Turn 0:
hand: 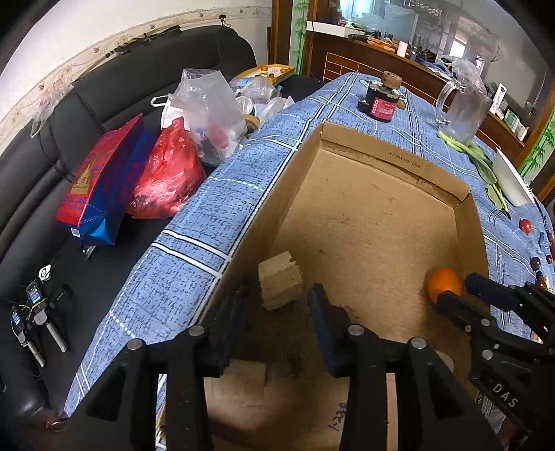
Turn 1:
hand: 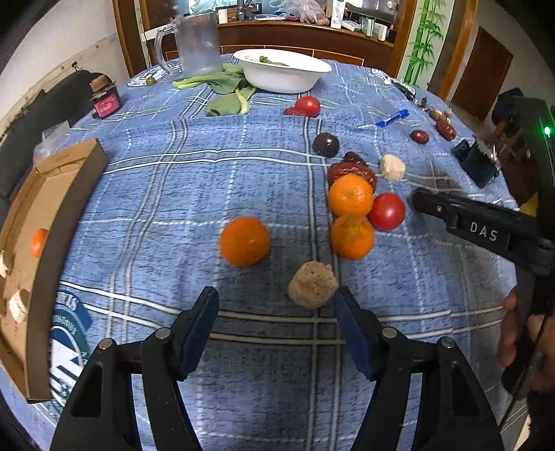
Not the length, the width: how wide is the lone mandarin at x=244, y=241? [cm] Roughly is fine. 3
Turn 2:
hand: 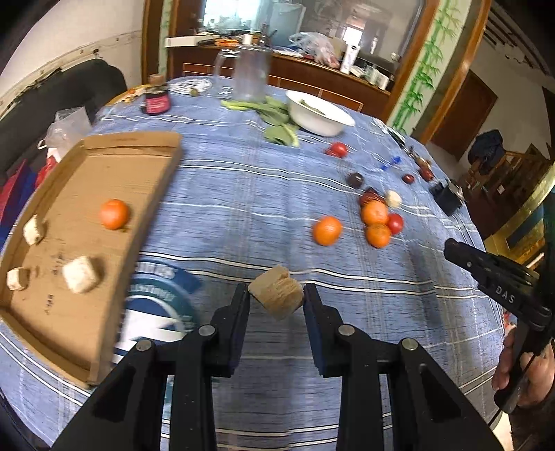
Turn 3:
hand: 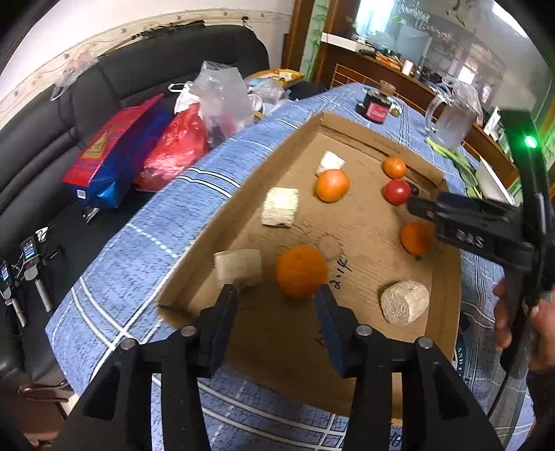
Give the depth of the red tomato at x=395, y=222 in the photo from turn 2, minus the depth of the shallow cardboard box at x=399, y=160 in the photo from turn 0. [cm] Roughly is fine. 6
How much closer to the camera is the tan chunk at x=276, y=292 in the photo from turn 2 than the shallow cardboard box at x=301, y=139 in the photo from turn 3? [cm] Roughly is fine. 13
